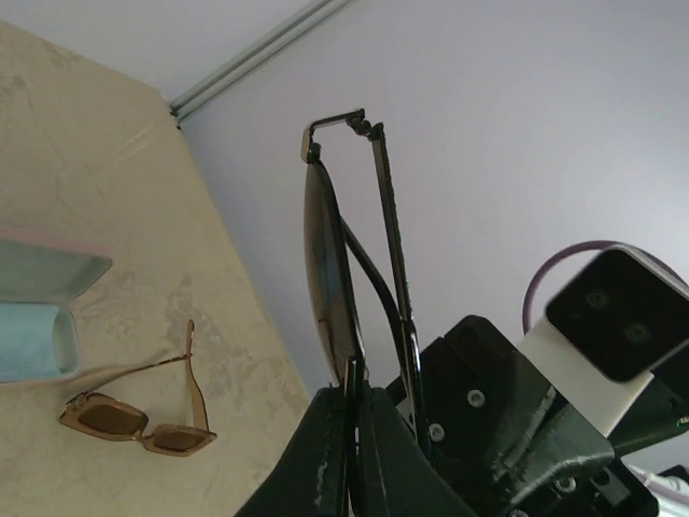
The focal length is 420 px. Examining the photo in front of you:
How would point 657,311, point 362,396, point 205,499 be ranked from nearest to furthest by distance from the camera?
point 362,396 < point 657,311 < point 205,499

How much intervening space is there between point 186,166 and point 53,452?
0.50 metres

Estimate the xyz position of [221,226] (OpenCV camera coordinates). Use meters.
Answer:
(-0.215, -0.057, 0.723)

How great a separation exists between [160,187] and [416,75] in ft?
1.48

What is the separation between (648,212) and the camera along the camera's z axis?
64.3cm

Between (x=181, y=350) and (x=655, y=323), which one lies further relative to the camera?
(x=181, y=350)

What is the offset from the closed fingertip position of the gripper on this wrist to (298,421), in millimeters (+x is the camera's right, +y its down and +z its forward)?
(-76, 221, 565)

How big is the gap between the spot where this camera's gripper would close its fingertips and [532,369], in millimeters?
95

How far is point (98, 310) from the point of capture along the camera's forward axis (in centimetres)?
42.4

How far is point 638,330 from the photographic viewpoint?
0.16m

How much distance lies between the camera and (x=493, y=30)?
0.67m

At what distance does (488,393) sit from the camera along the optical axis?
0.510ft

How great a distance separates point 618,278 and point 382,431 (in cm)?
14.0

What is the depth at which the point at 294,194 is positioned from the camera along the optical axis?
78.2 cm

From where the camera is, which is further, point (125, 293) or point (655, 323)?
point (125, 293)

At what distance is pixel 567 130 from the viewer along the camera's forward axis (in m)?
0.66

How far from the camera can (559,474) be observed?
12.7 centimetres

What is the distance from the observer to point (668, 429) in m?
0.22

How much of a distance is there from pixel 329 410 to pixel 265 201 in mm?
747

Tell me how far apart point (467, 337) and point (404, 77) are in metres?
0.64

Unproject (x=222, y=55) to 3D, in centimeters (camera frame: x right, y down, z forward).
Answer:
(-22.0, -36.4, 74.3)

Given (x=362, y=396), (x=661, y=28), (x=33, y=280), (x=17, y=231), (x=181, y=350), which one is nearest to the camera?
(x=362, y=396)

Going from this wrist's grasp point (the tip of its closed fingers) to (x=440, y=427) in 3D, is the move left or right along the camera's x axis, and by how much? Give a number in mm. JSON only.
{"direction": "right", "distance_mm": 34}

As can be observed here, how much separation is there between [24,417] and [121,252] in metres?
0.21

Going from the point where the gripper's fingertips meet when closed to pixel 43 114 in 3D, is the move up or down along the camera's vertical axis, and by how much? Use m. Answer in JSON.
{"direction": "up", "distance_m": 0.201}

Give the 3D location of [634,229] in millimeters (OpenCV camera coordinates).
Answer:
(450, -47, 650)

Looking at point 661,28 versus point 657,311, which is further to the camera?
point 661,28
